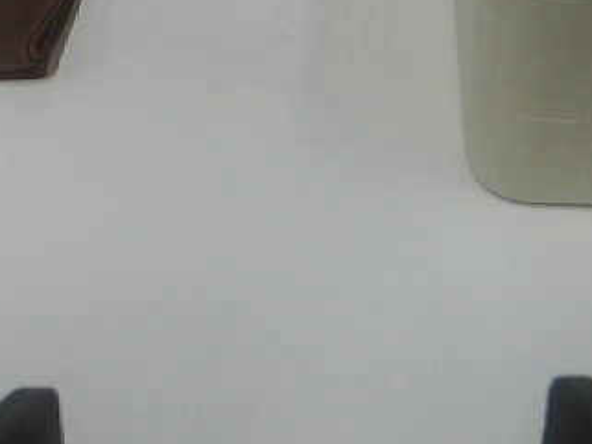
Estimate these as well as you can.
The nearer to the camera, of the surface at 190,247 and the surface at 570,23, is the surface at 570,23.
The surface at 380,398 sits 38.9 centimeters from the camera.
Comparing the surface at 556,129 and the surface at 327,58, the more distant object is the surface at 327,58.
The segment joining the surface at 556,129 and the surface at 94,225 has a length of 22.2 centimeters.
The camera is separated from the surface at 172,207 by 45.9 centimeters.
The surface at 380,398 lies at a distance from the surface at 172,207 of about 14.5 centimeters.
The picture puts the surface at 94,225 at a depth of 45.2 centimeters.
